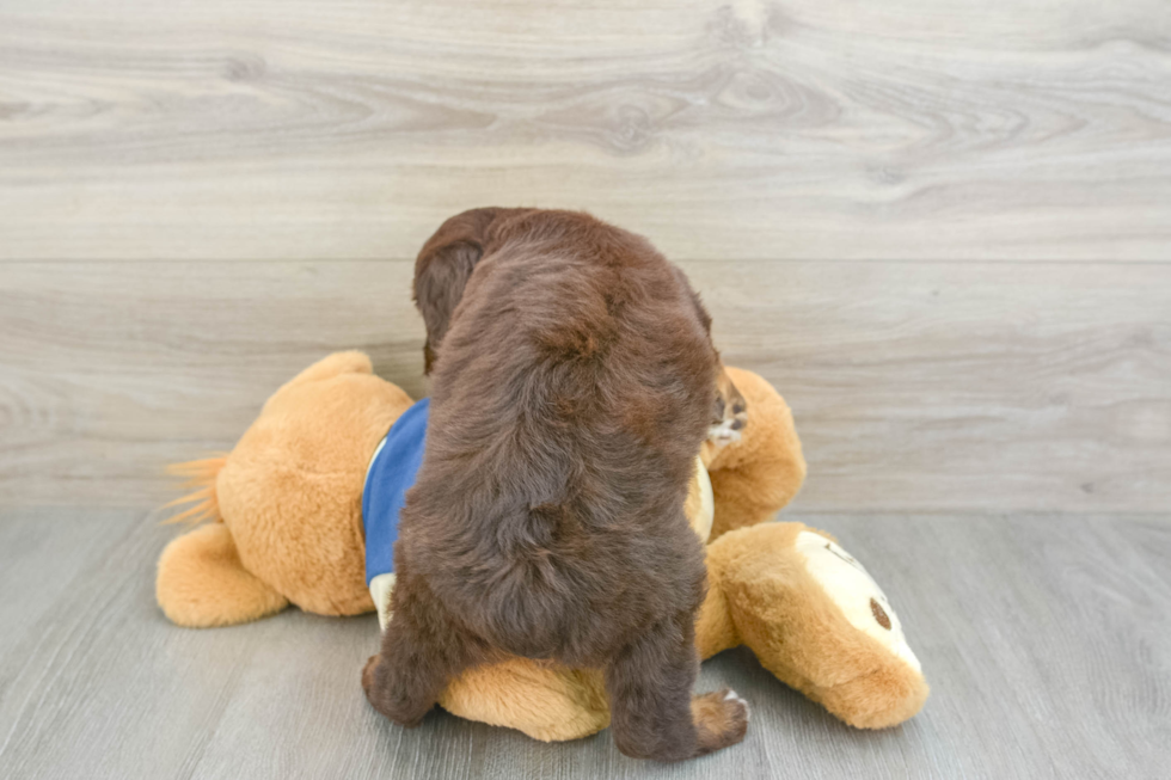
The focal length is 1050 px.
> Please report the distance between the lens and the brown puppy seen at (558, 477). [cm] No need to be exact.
The brown puppy seen at (558, 477) sits about 45 centimeters away.
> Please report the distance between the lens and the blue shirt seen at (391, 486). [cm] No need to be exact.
The blue shirt seen at (391, 486) sits about 56 centimeters away.
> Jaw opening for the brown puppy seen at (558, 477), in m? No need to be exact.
Maybe 0.12 meters.
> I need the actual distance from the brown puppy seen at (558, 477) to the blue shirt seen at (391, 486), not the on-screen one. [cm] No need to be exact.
About 14 centimeters.
